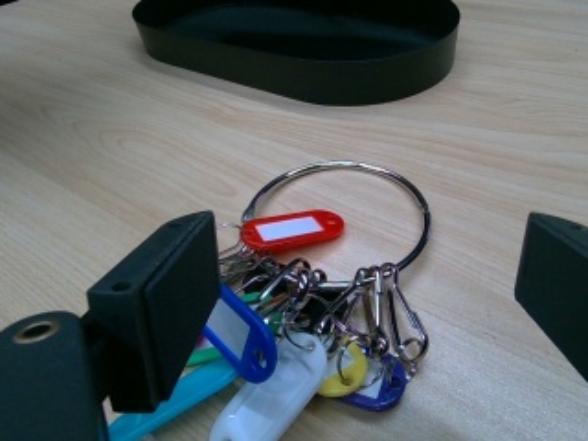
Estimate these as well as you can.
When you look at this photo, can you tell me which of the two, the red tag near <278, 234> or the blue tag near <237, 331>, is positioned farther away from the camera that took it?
The red tag
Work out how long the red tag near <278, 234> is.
4.6 centimeters
